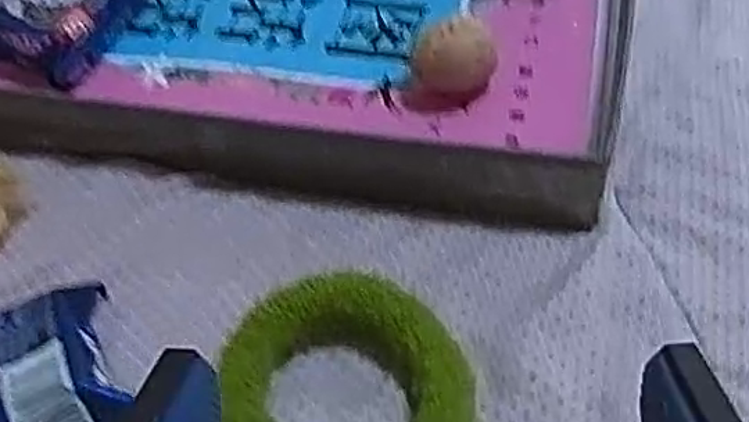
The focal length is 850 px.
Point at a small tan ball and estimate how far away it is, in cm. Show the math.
Location: (455, 58)
Edges: (411, 72), (495, 46)
Size in the image = sqrt((495 - 411)**2 + (72 - 46)**2) = 88 px
True size ~ 3.3 cm
Depth = focal length * true size / size in the image = 850 * 3.3 / 88 = 31.9 cm
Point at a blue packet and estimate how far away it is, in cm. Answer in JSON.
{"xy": [24, 390], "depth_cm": 21.3}
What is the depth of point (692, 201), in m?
0.292
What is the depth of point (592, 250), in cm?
28.0
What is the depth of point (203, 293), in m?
0.271
